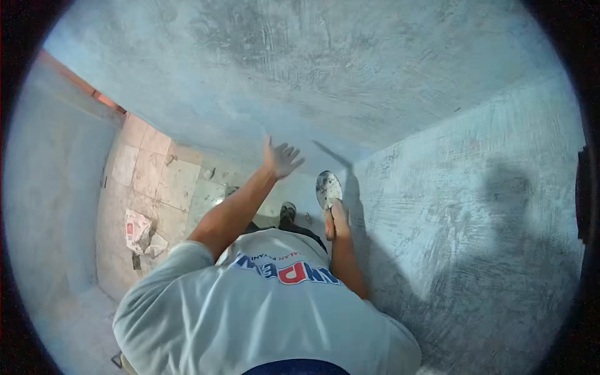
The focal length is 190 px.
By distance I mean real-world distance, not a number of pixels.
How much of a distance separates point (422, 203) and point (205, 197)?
4.610 feet

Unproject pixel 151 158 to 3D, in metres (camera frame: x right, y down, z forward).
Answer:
(-1.236, -0.309, 1.252)

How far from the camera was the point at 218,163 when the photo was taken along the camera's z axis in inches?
54.01

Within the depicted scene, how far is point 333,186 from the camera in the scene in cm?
67.4

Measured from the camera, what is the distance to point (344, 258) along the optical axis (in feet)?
1.694

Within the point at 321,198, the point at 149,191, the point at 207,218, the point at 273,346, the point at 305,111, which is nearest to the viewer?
the point at 273,346

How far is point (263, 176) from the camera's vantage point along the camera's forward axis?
47.2 centimetres

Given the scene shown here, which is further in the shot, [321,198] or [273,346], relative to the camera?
[321,198]

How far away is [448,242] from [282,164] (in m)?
0.458

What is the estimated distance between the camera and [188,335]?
0.131m

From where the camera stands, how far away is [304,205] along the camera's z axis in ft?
4.646

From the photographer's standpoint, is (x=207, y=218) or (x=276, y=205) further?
(x=276, y=205)

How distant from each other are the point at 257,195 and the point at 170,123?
81.9 centimetres

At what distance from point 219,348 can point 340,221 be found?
19.16 inches

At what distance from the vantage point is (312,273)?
0.303 metres

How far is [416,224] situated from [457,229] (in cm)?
12.5

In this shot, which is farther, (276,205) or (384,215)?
(276,205)

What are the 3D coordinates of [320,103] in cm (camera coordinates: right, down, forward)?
(5.9, -23.9, 46.0)

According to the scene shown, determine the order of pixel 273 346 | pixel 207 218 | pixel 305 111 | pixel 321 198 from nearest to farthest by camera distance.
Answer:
1. pixel 273 346
2. pixel 207 218
3. pixel 305 111
4. pixel 321 198

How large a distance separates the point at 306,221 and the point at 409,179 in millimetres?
1002

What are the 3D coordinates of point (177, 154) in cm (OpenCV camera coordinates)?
(-98.2, -32.8, 131.8)

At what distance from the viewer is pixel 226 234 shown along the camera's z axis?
383 millimetres

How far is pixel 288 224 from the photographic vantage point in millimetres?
1381
